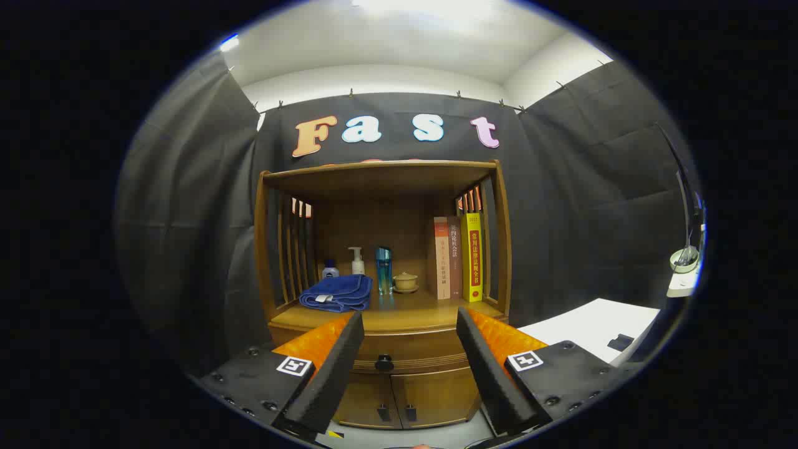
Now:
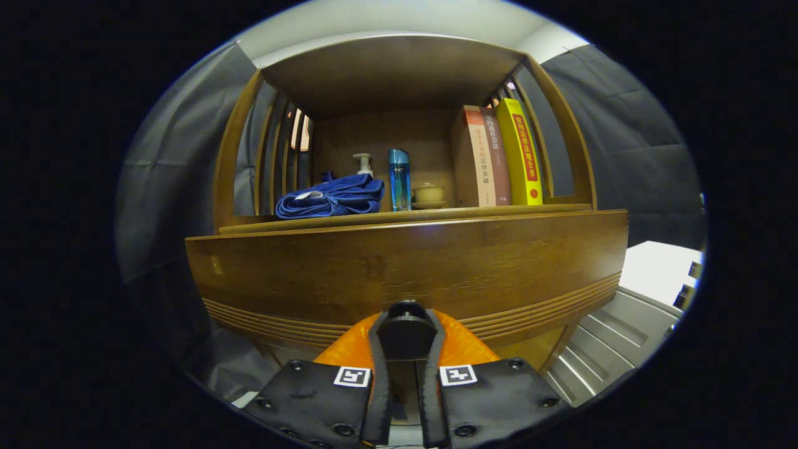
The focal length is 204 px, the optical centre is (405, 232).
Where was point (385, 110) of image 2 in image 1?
[373, 203]
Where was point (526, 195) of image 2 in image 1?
[469, 295]
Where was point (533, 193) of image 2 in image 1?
[475, 294]
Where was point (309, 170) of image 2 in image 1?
[313, 250]
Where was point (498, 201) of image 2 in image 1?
[451, 294]
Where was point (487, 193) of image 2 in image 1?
[444, 290]
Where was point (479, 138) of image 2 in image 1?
[442, 249]
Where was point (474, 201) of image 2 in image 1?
[435, 293]
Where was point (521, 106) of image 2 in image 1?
[479, 217]
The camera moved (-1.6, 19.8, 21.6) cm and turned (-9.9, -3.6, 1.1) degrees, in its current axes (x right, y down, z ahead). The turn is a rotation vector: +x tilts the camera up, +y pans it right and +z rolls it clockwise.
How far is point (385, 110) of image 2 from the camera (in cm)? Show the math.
Same point in image 1: (373, 203)
Lens distortion: too large to triangulate
Estimated depth ≈ 57.3 cm
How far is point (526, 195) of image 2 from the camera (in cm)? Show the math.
Same point in image 1: (469, 295)
Lens distortion: too large to triangulate
Estimated depth ≈ 35.6 cm
